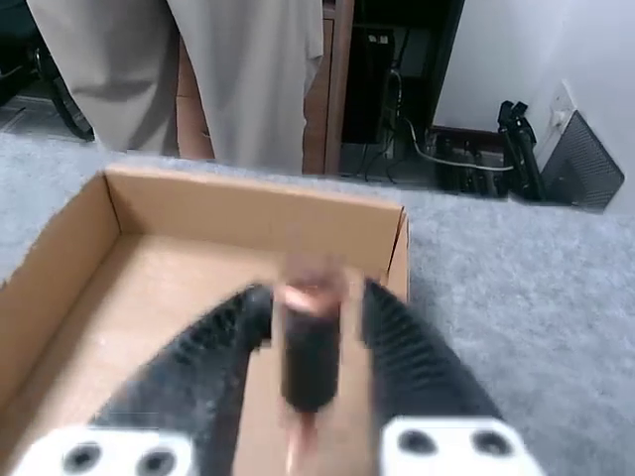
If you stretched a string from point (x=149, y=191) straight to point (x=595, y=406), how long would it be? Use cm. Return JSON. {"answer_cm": 22.7}
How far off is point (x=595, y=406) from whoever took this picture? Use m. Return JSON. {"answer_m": 0.184}
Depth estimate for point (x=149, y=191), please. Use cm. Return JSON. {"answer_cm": 23.5}
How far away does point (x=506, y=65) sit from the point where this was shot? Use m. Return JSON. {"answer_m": 1.341}
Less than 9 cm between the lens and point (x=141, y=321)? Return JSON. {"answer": false}
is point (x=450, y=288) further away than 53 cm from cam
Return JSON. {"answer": false}
